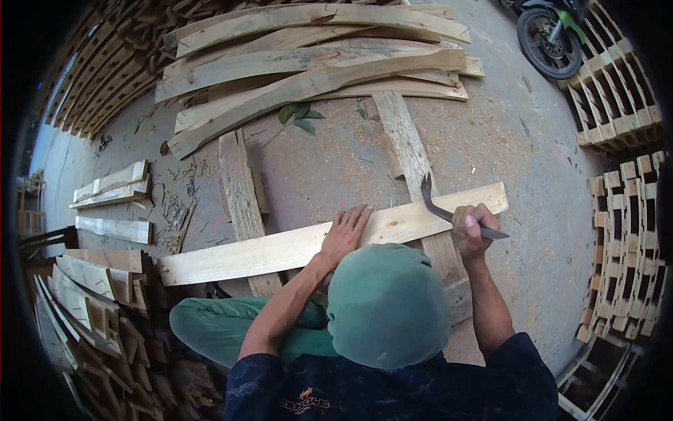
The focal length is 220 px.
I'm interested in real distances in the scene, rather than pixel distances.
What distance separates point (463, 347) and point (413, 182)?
0.701 metres

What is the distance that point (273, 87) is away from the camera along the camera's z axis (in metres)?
0.586

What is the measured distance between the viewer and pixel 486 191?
58.1cm

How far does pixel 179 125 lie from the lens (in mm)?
615

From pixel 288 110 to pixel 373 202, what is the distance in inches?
16.75

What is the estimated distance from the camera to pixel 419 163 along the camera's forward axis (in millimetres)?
593

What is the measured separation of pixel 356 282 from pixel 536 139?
1.221m

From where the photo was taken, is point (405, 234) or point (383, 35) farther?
point (383, 35)

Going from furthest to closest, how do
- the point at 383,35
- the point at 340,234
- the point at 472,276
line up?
the point at 383,35, the point at 340,234, the point at 472,276

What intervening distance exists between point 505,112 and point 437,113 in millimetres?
433

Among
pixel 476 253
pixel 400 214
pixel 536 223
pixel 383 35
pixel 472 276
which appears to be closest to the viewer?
pixel 476 253

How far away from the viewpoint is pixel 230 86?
2.147 feet

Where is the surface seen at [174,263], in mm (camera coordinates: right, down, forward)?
(-540, 164, 504)

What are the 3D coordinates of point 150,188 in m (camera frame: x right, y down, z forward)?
(-0.864, -0.100, 0.651)

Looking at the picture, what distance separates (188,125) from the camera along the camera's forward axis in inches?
23.39

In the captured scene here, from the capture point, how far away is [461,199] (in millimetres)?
559

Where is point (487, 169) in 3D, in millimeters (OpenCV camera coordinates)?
(561, -165, 710)

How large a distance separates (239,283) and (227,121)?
574 mm

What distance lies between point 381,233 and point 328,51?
2.018ft

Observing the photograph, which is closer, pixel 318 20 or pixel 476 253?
pixel 476 253

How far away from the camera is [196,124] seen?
584mm

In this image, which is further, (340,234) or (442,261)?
(442,261)

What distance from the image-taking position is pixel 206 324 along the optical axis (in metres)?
0.326
